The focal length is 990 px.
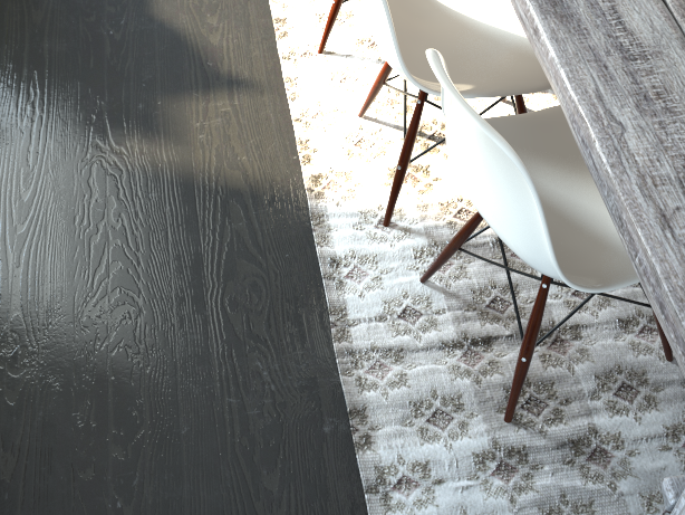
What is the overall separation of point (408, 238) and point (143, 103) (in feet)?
2.83

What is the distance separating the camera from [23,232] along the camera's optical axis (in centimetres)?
241

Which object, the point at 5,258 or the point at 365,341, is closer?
the point at 365,341

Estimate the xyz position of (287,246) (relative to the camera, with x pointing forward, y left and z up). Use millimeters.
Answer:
(2385, 134, 27)

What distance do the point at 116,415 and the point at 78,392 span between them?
11 cm

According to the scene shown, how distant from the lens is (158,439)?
207 centimetres

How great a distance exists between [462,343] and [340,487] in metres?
0.43

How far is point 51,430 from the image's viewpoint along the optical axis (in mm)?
2076

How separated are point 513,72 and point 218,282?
822mm

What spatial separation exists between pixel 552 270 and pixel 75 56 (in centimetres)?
170

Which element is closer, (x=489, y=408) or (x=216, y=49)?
(x=489, y=408)

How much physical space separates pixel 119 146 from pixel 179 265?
447 mm

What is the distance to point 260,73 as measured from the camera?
2.77 m

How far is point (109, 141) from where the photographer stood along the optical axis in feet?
8.55

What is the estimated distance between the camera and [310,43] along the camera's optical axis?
2.84 m

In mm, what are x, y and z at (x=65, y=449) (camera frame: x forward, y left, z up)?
(2049, 576, -399)

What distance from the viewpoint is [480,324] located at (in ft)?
7.36

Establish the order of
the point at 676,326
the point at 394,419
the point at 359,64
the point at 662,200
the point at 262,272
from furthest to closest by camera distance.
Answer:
the point at 359,64, the point at 262,272, the point at 394,419, the point at 662,200, the point at 676,326

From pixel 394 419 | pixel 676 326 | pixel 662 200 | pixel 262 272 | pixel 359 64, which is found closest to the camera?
pixel 676 326

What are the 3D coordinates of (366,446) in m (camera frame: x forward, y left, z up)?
(2.05, -0.05, -0.38)

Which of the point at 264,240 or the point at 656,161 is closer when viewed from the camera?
the point at 656,161

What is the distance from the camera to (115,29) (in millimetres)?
2901

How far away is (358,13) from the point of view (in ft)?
9.59
